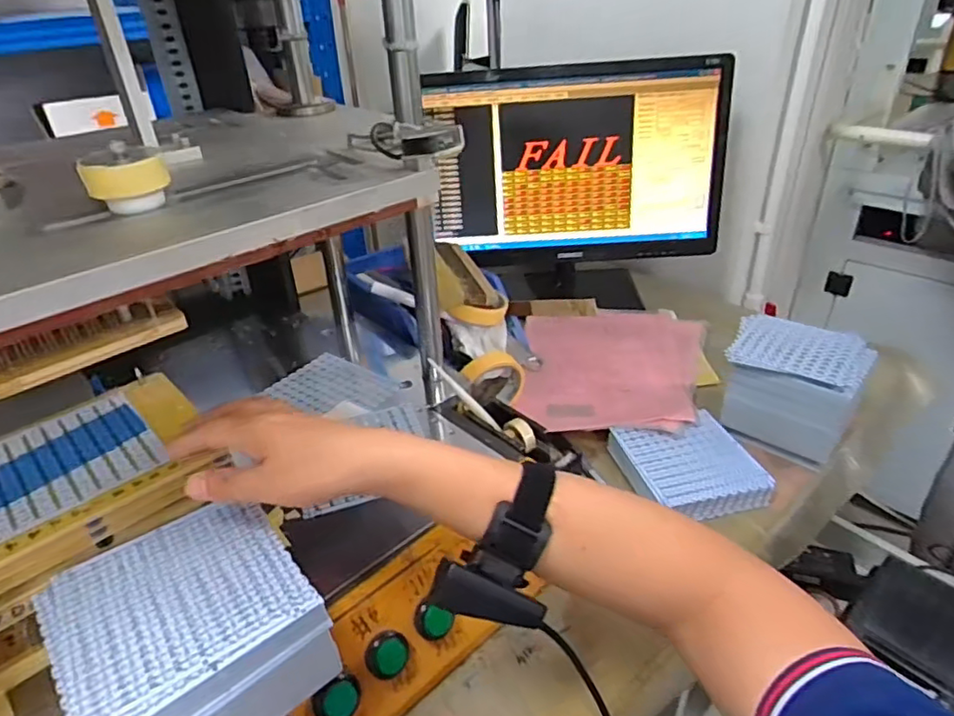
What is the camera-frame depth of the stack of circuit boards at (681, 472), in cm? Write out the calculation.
Edges: (620, 471), (767, 471)
Physical span across the line of sight ≈ 15.2 cm
Apparent span = 767 − 620 = 147 px
Focal length ≈ 610 px
Depth = focal length × physical span ÷ apparent span = 610 × 15.2 ÷ 147 = 63.1 cm
